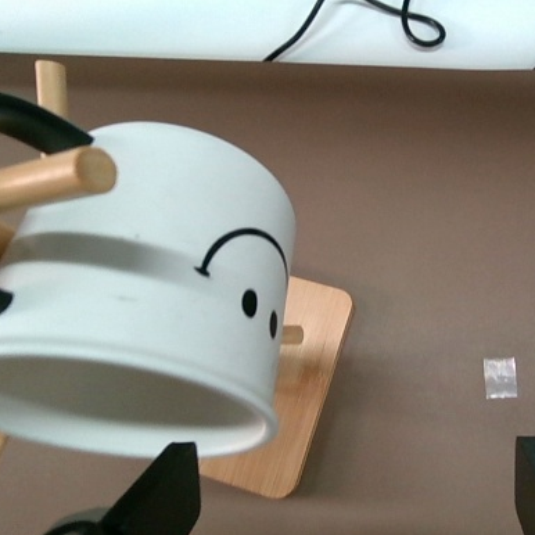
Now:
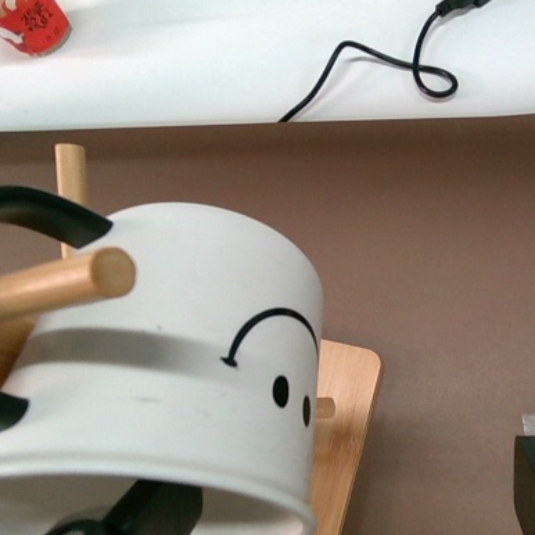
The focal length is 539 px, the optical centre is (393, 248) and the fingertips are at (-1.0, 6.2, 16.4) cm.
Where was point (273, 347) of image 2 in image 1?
[244, 262]
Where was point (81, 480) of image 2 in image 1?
[62, 365]
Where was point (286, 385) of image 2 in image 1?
[255, 298]
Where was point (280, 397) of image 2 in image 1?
[249, 308]
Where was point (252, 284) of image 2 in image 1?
[227, 204]
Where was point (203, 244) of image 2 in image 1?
[180, 163]
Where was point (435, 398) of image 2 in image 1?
[402, 339]
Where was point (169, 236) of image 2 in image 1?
[148, 152]
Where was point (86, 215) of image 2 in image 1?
[67, 128]
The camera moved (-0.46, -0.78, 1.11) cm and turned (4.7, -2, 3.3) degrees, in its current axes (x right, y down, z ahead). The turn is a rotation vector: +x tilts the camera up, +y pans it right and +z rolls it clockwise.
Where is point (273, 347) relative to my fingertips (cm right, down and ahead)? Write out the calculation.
Match in image 1: (244, 262)
Lens distortion: small
Corrected for the turn = (244, 262) rotated by (-4.7, 2, -3.3) degrees = (266, 314)
Disparity in y = 314 - 347 = -33 px
Pixels from centre = 314 - 248 = 66 px
Depth = (focal length * move down - pixels from centre * move ahead) / disparity = (539 * (-0.78) - 66 * 1.11) / (-33) = (-420.42 - 73.26) / (-33) = -493.68 / (-33) = 15.0 cm
Right of the camera = (x - centre x) * depth / focal length = (273 - 393) * 15.0 / 539 = -3.3 cm
Down from the camera = (y - centre y) * depth / focal length = (347 - 248) * 15.0 / 539 = 2.8 cm
From the fingertips = (right, down, depth) - fingertips = (-3.3, 2.8, 15.0) - (-1.0, 6.2, 16.4) = (-2.3, -3.4, -1.4) cm
Between the fingers? no
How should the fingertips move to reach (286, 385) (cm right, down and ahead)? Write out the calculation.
Match in image 1: (255, 298)
Lens distortion: small
Corrected for the turn = (255, 298) rotated by (-4.7, 2, -3.3) degrees = (278, 350)
Disparity in y = 350 - 385 = -35 px
Pixels from centre = 350 - 248 = 102 px
Depth = (focal length * move down - pixels from centre * move ahead) / disparity = (539 * (-0.78) - 102 * 1.11) / (-35) = (-420.42 - 113.22) / (-35) = -533.64 / (-35) = 15.2 cm
Right of the camera = (x - centre x) * depth / focal length = (286 - 393) * 15.2 / 539 = -3.0 cm
Down from the camera = (y - centre y) * depth / focal length = (385 - 248) * 15.2 / 539 = 3.9 cm
From the fingertips = (right, down, depth) - fingertips = (-3.0, 3.9, 15.2) - (-1.0, 6.2, 16.4) = (-2.0, -2.3, -1.2) cm
Between the fingers? no
